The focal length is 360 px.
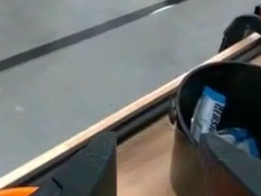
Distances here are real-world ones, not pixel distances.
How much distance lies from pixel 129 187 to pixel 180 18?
188.6 centimetres

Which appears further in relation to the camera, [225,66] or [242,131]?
[242,131]

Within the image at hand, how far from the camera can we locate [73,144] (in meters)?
0.41

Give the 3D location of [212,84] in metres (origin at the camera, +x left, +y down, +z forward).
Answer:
(-0.089, -0.015, 0.397)

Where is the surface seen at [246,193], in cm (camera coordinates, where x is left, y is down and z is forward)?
(-2.3, 1.9, 7.4)

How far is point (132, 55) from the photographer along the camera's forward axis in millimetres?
1863

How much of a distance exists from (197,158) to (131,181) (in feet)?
0.36

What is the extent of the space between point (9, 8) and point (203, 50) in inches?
43.85

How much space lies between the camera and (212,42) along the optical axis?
2033mm

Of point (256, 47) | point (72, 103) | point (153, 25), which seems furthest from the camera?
point (153, 25)

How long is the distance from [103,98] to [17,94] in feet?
1.24

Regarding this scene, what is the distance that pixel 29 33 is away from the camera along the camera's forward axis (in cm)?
189.4

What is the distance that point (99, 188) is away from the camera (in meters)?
0.07

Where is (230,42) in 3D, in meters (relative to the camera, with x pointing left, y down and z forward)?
(-0.181, -0.102, 0.657)

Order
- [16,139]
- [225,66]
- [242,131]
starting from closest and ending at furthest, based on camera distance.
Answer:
1. [225,66]
2. [242,131]
3. [16,139]

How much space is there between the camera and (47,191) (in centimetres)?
6.9

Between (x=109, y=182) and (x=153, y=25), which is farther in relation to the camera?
(x=153, y=25)

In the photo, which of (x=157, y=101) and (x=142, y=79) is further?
(x=142, y=79)

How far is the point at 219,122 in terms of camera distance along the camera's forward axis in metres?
0.43

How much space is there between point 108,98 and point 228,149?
1545 millimetres

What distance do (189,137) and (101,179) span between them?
24.1 centimetres

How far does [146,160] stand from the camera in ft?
1.39

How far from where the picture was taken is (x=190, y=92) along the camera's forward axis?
380 millimetres
